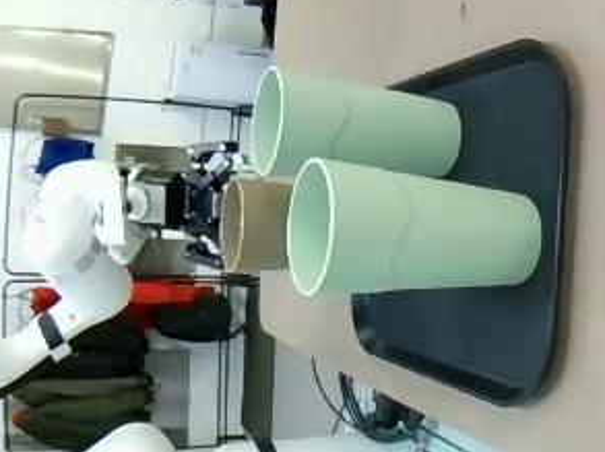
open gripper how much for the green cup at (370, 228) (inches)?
Edge to edge, the green cup at (370, 228) spans 2.8 inches.

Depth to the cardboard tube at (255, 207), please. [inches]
The distance from the camera to the cardboard tube at (255, 207) comes out to 24.4 inches.

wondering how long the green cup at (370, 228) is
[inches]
The object referred to as the green cup at (370, 228) is roughly 6.8 inches long.

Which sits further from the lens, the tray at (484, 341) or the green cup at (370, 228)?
Of the green cup at (370, 228) and the tray at (484, 341), the one farther from the camera is the tray.

